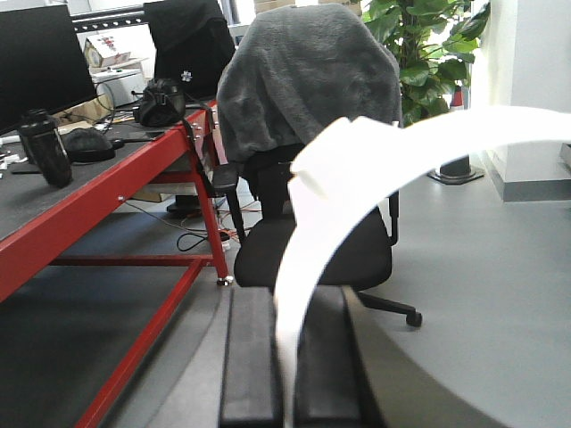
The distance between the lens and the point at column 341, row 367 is 8.5 cm.
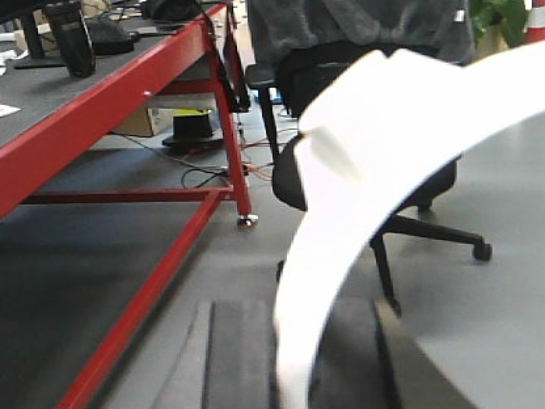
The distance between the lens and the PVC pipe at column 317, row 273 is 9.4 cm.
